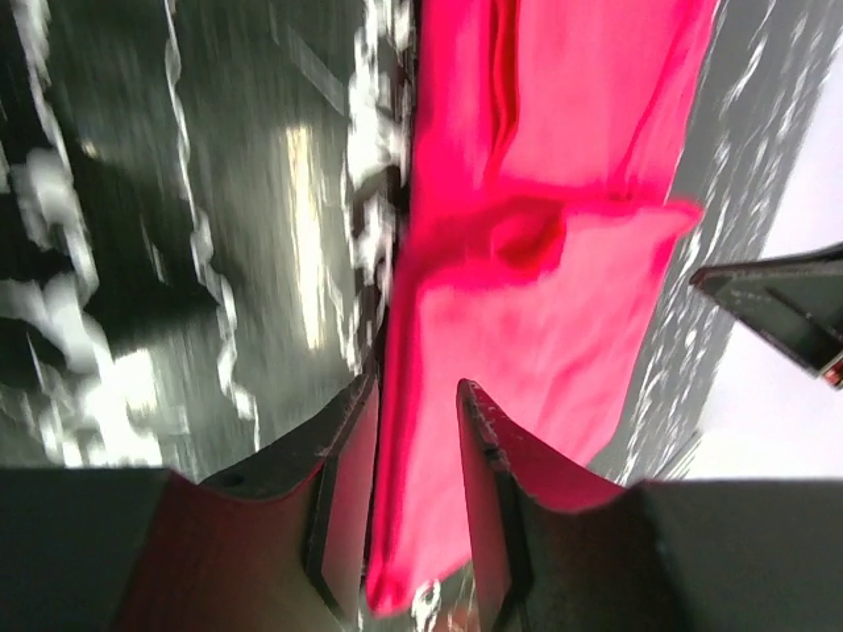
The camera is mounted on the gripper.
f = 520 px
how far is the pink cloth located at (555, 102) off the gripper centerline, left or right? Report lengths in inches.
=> Right: 2.0 in
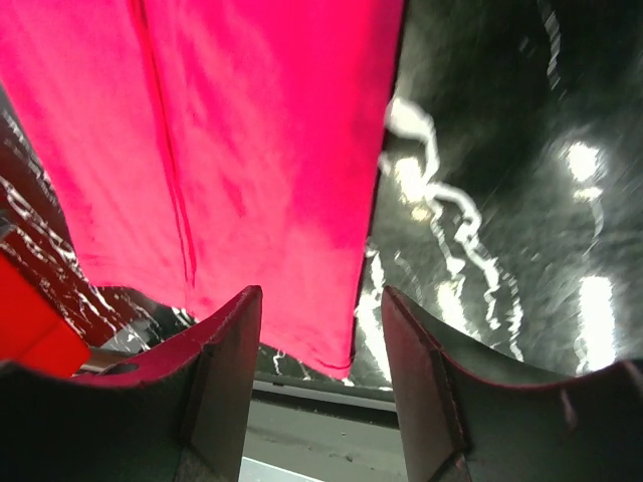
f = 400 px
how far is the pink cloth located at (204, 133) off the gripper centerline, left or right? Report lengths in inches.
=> Left: 2.2 in
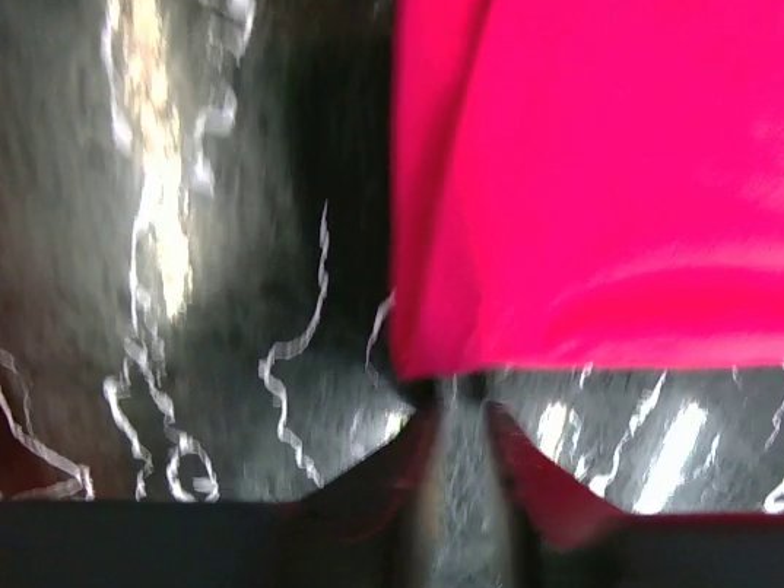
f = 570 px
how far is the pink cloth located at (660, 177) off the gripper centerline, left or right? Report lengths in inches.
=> Right: 1.7 in
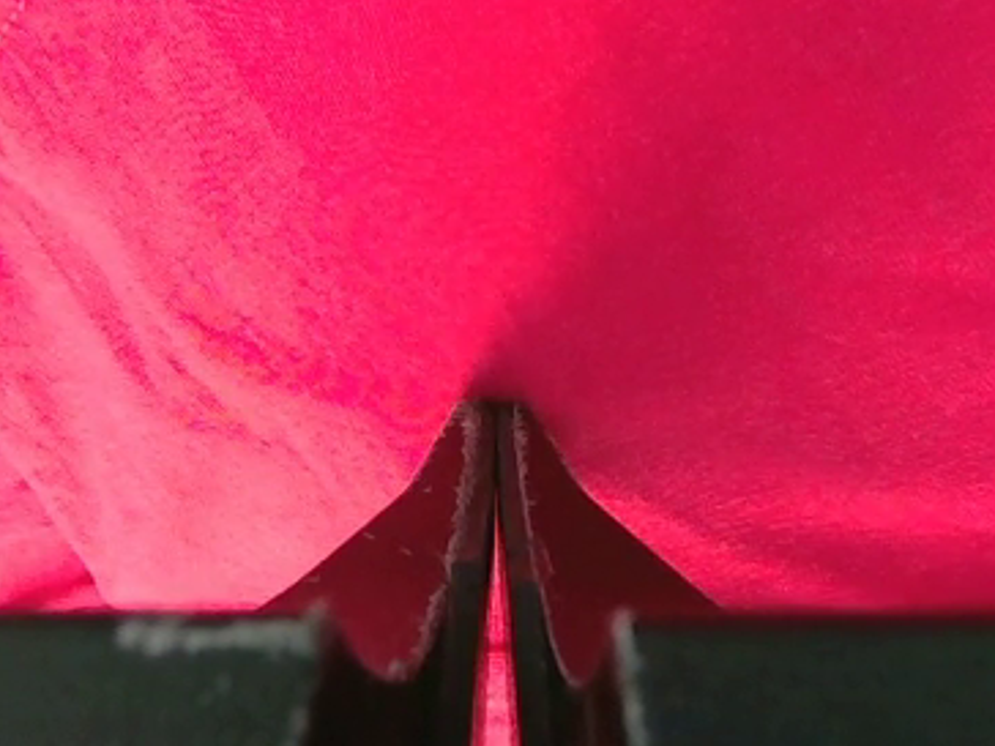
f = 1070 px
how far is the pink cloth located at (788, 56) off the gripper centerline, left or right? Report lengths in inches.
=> Right: 1.2 in
